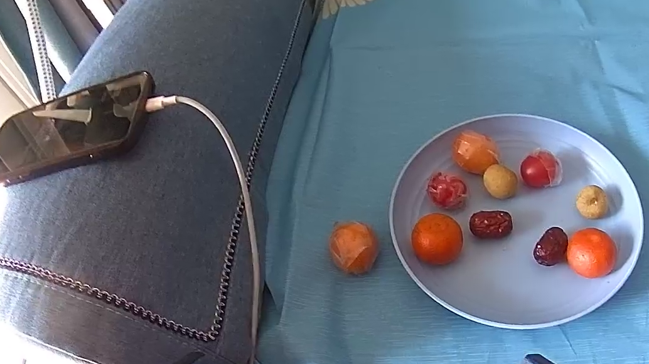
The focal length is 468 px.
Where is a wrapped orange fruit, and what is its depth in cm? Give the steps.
Location: (353, 248)
Edges: (354, 221), (354, 273)
Span in pixels = 273 - 221 = 52 px
True span: about 3.9 cm
Depth = focal length * true span / span in pixels = 468 * 3.9 / 52 = 35.1 cm
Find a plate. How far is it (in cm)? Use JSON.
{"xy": [508, 301], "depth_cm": 32.2}
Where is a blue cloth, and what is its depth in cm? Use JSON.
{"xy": [601, 77], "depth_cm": 42.3}
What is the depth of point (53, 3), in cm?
63.0
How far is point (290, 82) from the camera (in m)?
0.494
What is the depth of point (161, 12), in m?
0.371
